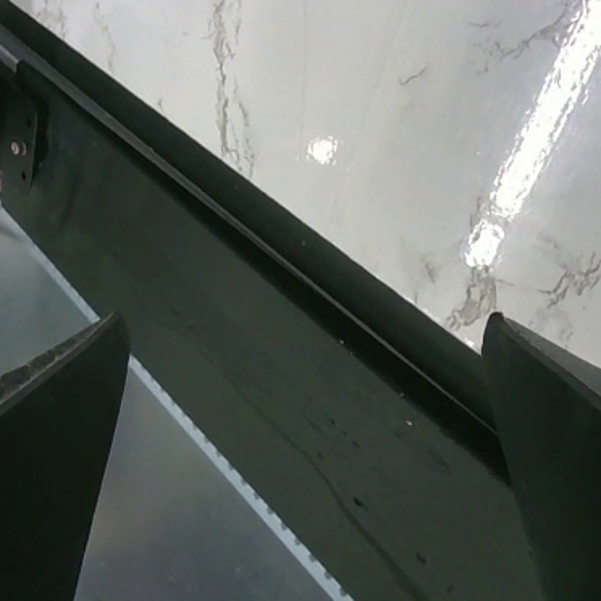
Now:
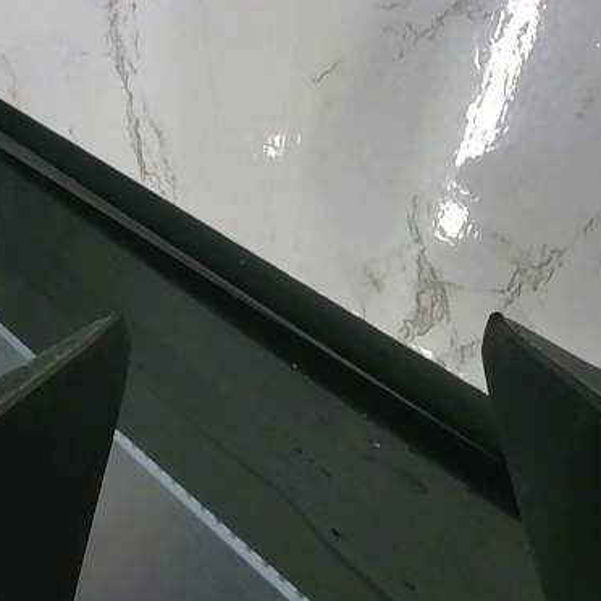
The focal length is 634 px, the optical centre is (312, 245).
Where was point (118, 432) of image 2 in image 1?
[159, 388]
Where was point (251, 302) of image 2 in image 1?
[307, 280]
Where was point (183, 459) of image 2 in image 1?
[219, 419]
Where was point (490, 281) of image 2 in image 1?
[538, 282]
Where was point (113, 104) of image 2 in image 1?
[206, 83]
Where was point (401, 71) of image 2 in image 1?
[483, 84]
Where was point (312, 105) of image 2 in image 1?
[395, 105]
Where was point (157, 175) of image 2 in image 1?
[237, 152]
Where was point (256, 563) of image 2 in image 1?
[274, 524]
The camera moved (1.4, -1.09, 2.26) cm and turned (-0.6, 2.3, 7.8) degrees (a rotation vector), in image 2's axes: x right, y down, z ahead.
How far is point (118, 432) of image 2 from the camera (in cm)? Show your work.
Match in image 1: (159, 388)
Lens distortion: small
Corrected for the turn = (159, 388) rotated by (0.6, -2.3, -7.8) degrees = (153, 404)
Shift in x = 153 - 118 = 35 px
Pixels from centre = 153 - 312 = -159 px
Depth = (focal length × move right - pixels from centre × move ahead) / shift = (634 × 1.4 - (-159) × 2.26) / 35 = (887.6 - (-359.34)) / 35 = 1246.94 / 35 = 35.6 cm
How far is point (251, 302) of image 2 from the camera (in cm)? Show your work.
Match in image 1: (307, 280)
Lens distortion: small
Corrected for the turn = (307, 280) rotated by (0.6, -2.3, -7.8) degrees = (286, 275)
Shift in x = 286 - 251 = 35 px
Pixels from centre = 286 - 312 = -26 px
Depth = (focal length × move right - pixels from centre × move ahead) / shift = (634 × 1.4 - (-26) × 2.26) / 35 = (887.6 - (-58.76)) / 35 = 946.36 / 35 = 27.0 cm
